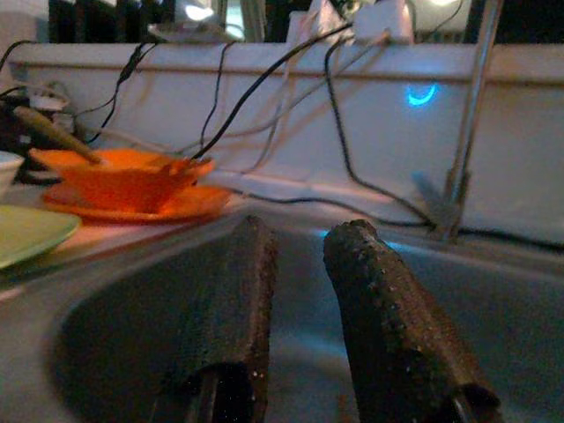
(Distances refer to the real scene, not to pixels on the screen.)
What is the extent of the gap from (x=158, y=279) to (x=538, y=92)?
0.442 metres

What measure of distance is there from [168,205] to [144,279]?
14.2 centimetres

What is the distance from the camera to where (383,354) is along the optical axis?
0.203 ft

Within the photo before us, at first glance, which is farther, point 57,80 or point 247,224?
point 57,80

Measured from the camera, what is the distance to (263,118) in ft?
1.667

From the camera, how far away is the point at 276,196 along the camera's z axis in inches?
20.67

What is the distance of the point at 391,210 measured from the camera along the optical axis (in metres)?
0.456

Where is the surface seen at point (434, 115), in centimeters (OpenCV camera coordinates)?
(18.3, -11.1, 42.5)

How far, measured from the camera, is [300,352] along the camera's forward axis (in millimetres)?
420

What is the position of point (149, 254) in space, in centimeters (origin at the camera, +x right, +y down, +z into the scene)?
(-11.2, 3.9, 29.6)

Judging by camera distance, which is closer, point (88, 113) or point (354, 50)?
point (354, 50)

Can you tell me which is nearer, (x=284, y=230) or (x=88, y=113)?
(x=284, y=230)

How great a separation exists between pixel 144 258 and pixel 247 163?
0.283 metres

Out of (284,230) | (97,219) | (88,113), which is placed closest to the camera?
(97,219)

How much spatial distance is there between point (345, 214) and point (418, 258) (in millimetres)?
121

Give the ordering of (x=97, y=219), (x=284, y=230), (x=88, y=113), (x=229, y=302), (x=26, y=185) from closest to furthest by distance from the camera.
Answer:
1. (x=229, y=302)
2. (x=97, y=219)
3. (x=284, y=230)
4. (x=26, y=185)
5. (x=88, y=113)

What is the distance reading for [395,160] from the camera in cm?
44.8

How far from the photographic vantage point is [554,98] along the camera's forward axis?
1.270 ft

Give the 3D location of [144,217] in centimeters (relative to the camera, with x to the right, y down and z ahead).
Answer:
(-13.8, 1.0, 35.4)

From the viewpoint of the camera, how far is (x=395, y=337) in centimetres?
6.0

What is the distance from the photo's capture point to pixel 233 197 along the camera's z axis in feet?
1.692

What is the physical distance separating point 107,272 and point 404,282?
23.6 cm

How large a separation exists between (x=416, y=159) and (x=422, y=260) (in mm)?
130
